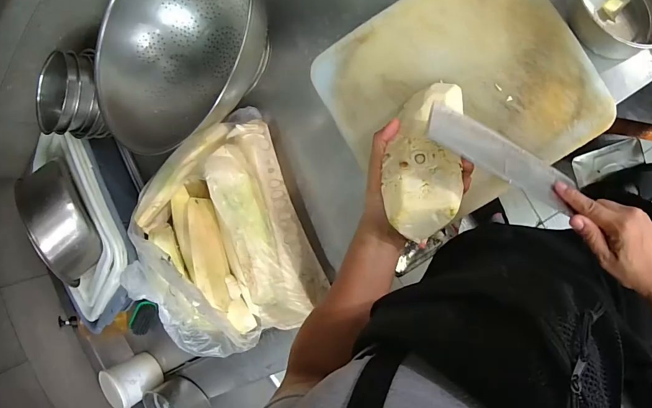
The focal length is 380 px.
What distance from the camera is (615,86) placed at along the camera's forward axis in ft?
1.468

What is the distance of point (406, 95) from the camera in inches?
22.08

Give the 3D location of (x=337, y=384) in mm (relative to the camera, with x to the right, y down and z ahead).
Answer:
(2, 130, 257)

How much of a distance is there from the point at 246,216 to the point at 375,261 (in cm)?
22.4

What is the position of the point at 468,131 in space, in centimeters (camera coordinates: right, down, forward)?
(14.8, -7.6, 37.4)

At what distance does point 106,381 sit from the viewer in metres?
0.749

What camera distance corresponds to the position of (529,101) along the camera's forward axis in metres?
0.485

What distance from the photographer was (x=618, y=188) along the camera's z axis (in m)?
0.782

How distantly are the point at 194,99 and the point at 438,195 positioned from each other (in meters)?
0.520

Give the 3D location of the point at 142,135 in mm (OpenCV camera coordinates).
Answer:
(-338, -113, 626)

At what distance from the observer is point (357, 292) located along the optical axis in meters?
0.437

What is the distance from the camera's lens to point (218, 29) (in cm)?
67.2

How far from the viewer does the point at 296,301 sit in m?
0.596

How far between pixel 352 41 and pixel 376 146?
0.226 metres

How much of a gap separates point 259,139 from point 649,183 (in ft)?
3.160

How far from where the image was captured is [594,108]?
44.4cm
